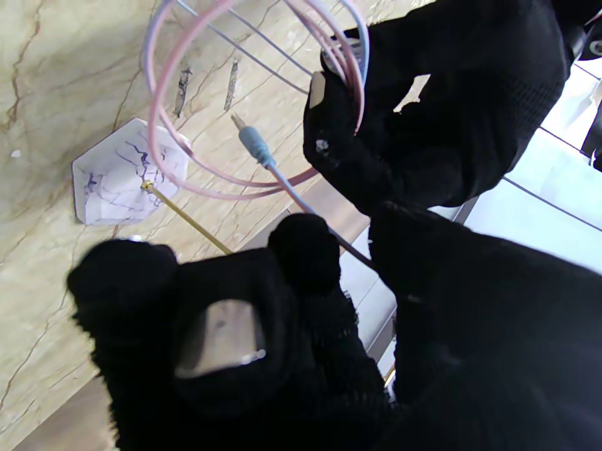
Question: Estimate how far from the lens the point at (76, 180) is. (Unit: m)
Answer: 0.253 m.

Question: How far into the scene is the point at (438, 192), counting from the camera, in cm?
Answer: 13.4 cm.

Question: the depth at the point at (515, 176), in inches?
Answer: 40.0 in.

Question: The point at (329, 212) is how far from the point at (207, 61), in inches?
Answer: 19.0 in.

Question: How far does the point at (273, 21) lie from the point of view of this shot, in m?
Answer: 0.305 m.

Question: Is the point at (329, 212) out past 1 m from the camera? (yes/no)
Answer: No.

